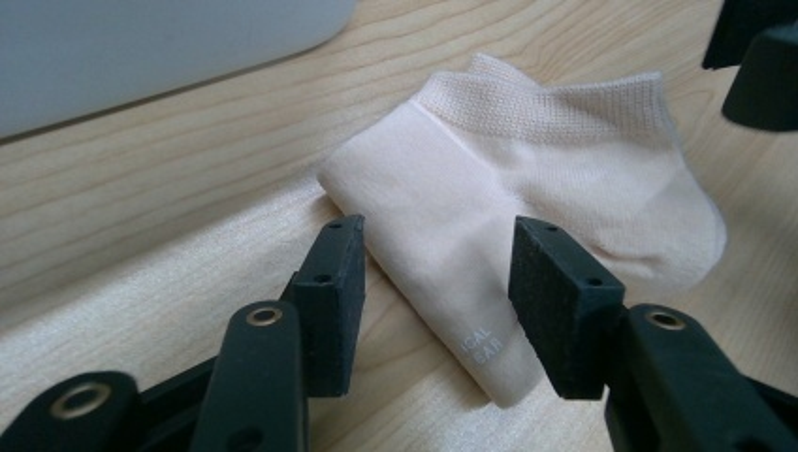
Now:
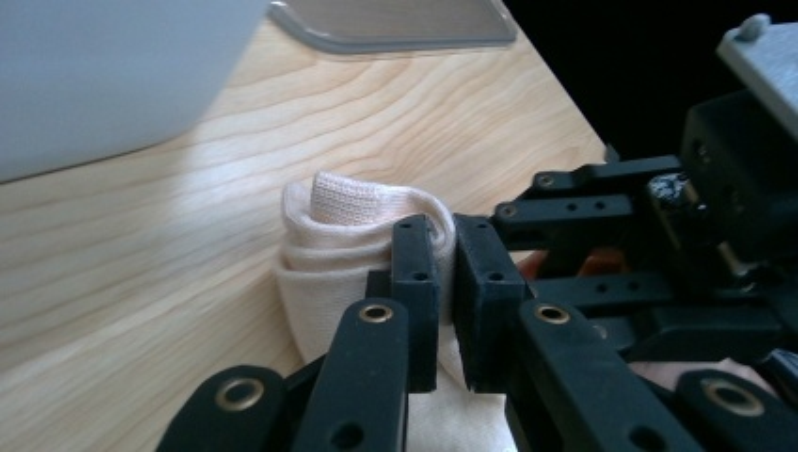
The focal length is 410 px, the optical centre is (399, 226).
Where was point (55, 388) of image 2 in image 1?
[252, 238]
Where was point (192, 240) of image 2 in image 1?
[347, 129]
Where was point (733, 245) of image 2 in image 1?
out of view
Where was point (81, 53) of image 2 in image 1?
out of view
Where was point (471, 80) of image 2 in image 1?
out of view
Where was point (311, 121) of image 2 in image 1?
[447, 24]
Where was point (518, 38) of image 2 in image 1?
out of view
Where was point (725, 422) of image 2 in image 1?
on the gripper
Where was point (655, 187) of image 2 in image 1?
out of view
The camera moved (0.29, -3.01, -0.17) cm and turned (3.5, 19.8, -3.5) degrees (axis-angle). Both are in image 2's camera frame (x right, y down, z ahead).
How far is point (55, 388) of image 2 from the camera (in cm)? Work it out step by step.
Same point in image 1: (252, 238)
Lens distortion: small
Without the rotation = (252, 238) rotated by (-3.5, -19.8, 3.5) degrees = (58, 253)
Disparity in y = 253 - 388 = -135 px
Pixels from centre = 253 - 226 = 27 px
Depth = (focal length * move down - pixels from centre * move ahead) / disparity = (410 * (-3.01) - 27 * (-0.17)) / (-135) = (-1234.1 - (-4.59)) / (-135) = -1229.51 / (-135) = 9.1 cm
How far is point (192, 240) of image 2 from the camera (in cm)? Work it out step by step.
Same point in image 1: (347, 129)
Lens distortion: small
Without the rotation = (347, 129) rotated by (-3.5, -19.8, 3.5) degrees = (198, 138)
Disparity in y = 138 - 240 = -102 px
Pixels from centre = 138 - 226 = -88 px
Depth = (focal length * move down - pixels from centre * move ahead) / disparity = (410 * (-3.01) - (-88) * (-0.17)) / (-102) = (-1234.1 - 14.96) / (-102) = -1249.06 / (-102) = 12.2 cm
